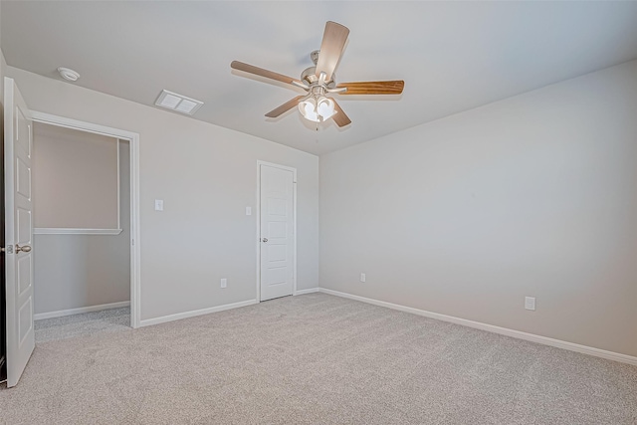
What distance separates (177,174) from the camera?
11.7 ft

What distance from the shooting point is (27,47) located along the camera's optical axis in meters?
2.25

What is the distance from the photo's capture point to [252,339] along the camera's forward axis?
9.39ft

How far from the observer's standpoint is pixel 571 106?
2709mm

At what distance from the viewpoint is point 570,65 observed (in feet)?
8.14

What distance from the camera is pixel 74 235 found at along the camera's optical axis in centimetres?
385

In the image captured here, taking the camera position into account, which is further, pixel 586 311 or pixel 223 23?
pixel 586 311

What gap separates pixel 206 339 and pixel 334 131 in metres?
2.93

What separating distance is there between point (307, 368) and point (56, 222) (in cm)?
375

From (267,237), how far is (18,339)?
2.80 m

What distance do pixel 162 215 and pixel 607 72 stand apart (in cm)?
455

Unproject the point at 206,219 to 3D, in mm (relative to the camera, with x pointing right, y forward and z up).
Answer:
(-1440, 3811, -90)

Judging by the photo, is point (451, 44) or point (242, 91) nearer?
point (451, 44)

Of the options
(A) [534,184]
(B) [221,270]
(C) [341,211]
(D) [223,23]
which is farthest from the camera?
(C) [341,211]

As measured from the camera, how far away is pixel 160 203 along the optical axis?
3414 millimetres

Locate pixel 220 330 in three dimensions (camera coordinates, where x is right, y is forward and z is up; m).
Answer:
(-1.03, 3.11, -1.24)

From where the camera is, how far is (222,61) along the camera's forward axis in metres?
2.43

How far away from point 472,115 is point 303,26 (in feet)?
7.49

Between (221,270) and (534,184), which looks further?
(221,270)

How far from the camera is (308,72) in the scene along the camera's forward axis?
2182mm

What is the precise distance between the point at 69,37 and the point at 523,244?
422 cm

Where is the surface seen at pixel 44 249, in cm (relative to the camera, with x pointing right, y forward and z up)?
(-336, 363, -45)

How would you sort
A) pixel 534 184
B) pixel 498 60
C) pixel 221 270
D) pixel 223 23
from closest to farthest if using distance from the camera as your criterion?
1. pixel 223 23
2. pixel 498 60
3. pixel 534 184
4. pixel 221 270
